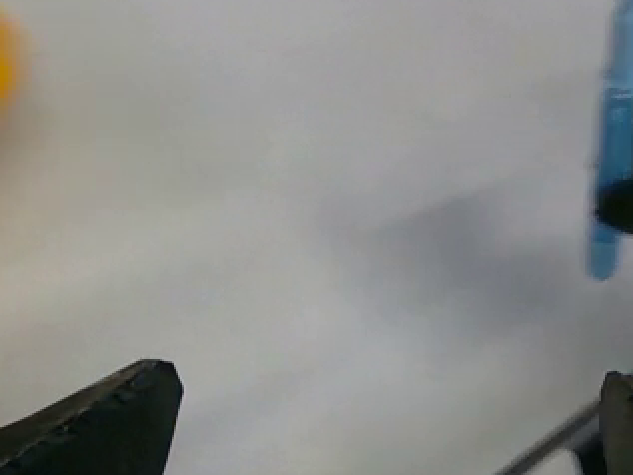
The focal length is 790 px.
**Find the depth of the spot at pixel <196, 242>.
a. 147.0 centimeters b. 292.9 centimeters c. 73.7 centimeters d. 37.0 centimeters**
d.

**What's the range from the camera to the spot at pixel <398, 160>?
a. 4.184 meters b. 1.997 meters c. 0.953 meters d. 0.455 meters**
d.

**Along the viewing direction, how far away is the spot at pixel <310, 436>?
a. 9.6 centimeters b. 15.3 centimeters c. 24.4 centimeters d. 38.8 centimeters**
d.

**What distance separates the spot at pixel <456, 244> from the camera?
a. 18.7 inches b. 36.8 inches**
a.

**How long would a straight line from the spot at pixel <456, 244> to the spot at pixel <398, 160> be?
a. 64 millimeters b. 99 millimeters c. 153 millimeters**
a.

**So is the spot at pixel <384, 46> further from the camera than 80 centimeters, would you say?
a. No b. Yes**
a.

